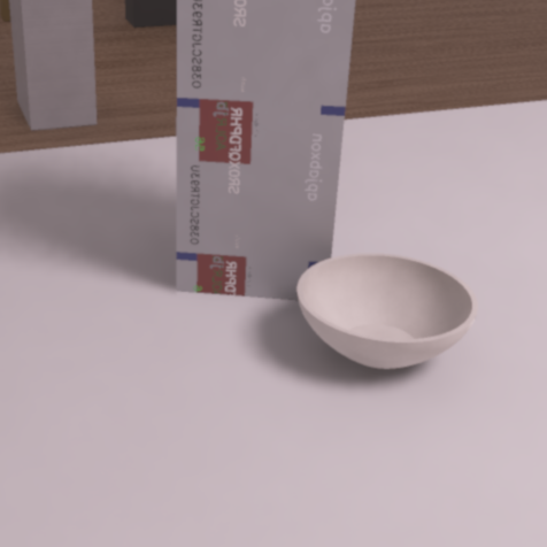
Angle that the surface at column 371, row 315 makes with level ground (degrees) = 39
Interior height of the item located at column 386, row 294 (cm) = 3
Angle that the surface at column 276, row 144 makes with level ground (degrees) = 90
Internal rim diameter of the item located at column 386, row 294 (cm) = 10
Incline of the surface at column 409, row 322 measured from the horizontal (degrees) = 39
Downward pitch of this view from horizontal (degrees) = 28
